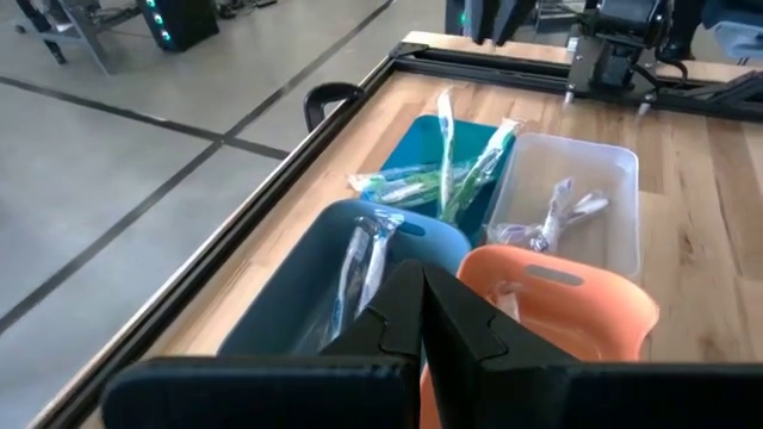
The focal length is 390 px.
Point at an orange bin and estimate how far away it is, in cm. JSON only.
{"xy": [587, 309], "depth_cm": 32.4}
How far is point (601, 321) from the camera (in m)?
0.320
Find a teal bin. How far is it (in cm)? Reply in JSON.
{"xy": [290, 310], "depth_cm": 34.1}
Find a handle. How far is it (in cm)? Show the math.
Location: (335, 91)
Opposite edges: (304, 115), (349, 83)
Span in the image = √((349 - 304)² + (115 - 83)²) = 55 px
Real span ≈ 8.9 cm
Depth = focal length · real span / span in the image = 390 · 8.9 / 55 = 63.1 cm
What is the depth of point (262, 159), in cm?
199.5
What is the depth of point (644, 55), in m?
0.645
